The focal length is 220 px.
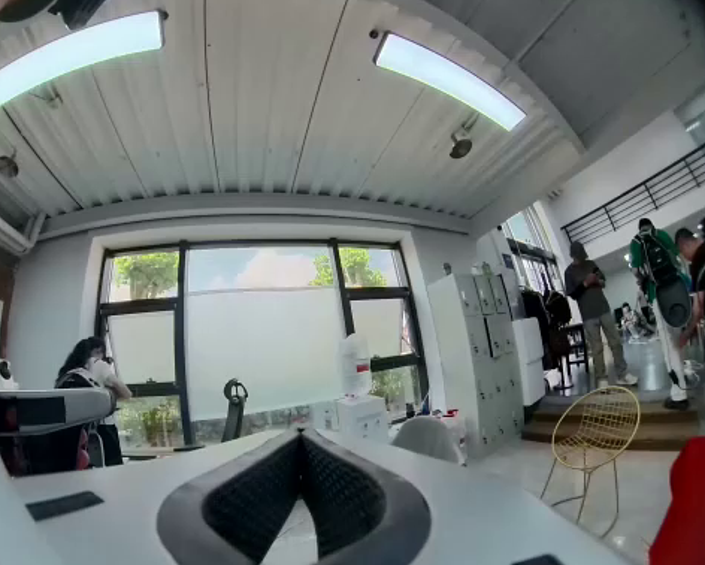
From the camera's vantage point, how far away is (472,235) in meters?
3.350

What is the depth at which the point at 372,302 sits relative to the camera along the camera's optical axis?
267.2cm

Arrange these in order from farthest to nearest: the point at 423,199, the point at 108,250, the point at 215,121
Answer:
the point at 423,199 → the point at 108,250 → the point at 215,121

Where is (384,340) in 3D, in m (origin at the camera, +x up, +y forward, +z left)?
(-0.663, 2.612, -0.389)

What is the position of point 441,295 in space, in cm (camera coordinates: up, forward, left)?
(-11.8, 240.0, -94.7)

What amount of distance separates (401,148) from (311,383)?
2.348 m

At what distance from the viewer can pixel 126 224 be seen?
1.505 m

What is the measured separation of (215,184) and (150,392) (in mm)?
2050

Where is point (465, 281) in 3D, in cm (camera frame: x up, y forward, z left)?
(3.0, 231.4, -117.0)

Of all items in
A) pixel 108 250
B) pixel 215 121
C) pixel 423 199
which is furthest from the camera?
pixel 423 199

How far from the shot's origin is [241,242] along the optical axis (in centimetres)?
222.1

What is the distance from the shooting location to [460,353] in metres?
2.120

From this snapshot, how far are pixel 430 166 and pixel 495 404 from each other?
2.421 meters

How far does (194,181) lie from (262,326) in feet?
4.968

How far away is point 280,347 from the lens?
204.0 centimetres

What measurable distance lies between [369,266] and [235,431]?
2295mm

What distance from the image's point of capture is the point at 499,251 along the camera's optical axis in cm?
363.9

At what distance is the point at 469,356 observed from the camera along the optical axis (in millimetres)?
2023

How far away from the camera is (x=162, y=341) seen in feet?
5.254

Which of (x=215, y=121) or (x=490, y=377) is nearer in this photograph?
(x=215, y=121)

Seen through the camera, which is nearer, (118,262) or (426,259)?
(118,262)

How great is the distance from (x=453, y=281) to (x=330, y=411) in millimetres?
1793

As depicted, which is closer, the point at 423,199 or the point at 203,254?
the point at 203,254
